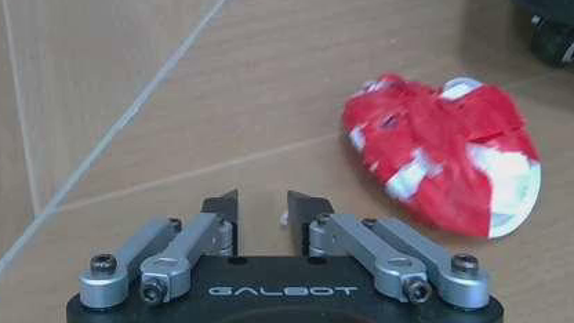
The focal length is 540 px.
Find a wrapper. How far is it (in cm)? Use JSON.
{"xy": [440, 153], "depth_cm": 22.5}
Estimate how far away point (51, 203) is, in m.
0.231
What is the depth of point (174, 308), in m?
0.120
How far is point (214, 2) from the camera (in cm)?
35.1
